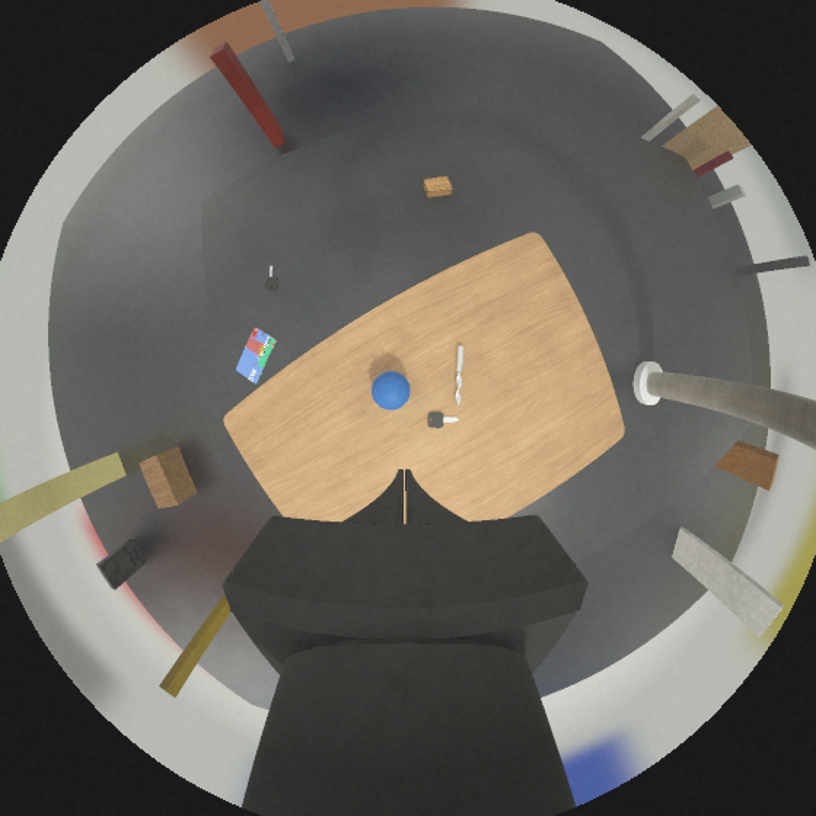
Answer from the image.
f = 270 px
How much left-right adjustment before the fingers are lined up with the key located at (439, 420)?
Right 5.5 cm.
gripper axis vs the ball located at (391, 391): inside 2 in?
Yes.
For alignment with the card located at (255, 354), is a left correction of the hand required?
Yes.
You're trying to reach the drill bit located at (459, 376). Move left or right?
Right.
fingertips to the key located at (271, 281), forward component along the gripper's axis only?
28.2 cm.
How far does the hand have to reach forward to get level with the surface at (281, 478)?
26.6 cm.
